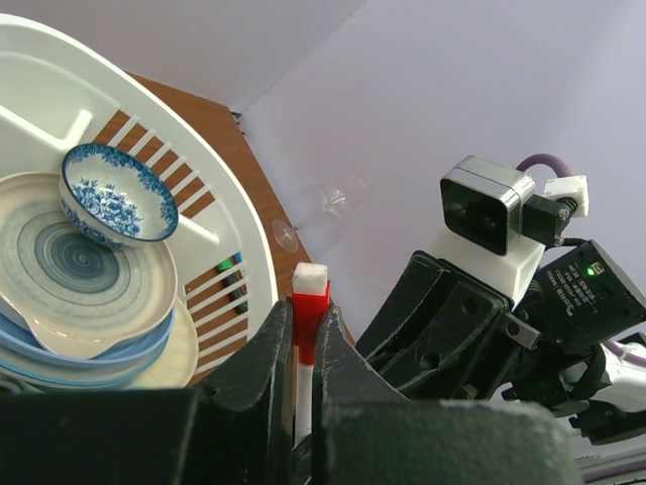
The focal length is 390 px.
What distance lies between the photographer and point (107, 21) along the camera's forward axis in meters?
0.597

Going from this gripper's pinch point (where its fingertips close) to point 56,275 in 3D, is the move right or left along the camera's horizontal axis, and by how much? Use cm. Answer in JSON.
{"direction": "left", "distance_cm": 23.2}

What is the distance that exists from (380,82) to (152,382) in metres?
0.741

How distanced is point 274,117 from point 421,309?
34.26 inches

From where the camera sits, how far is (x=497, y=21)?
2.454 ft

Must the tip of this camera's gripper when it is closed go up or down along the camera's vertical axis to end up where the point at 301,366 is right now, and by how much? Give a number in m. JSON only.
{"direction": "down", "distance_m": 0.023}

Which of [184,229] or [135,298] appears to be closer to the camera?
[135,298]

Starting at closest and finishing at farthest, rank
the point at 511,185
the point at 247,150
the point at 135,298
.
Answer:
the point at 511,185
the point at 135,298
the point at 247,150

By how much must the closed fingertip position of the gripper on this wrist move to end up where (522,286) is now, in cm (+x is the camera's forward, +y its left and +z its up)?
(5.7, -11.0, 0.3)

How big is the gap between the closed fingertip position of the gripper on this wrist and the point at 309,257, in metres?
0.818

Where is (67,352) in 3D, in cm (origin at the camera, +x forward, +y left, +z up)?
(29.7, 20.0, -8.1)

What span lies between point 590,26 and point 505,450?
887mm

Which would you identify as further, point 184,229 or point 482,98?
point 482,98

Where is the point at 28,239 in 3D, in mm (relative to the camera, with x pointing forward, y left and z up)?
(340, 263, 5)

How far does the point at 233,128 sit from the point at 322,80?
0.236m

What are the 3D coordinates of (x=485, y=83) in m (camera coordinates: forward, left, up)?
(0.766, -0.305, 0.318)

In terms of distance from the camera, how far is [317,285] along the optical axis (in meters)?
0.135

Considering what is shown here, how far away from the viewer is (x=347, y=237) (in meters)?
0.920

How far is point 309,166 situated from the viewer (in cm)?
94.8

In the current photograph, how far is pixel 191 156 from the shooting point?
0.470m

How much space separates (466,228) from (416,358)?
0.076 meters

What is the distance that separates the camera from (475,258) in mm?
216

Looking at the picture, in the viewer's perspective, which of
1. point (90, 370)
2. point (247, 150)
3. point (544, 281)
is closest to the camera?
point (544, 281)

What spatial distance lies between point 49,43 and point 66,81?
1.48 inches

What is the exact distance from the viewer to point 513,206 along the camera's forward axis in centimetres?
18.5

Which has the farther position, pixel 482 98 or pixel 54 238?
pixel 482 98

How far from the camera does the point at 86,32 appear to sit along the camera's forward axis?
0.596 m
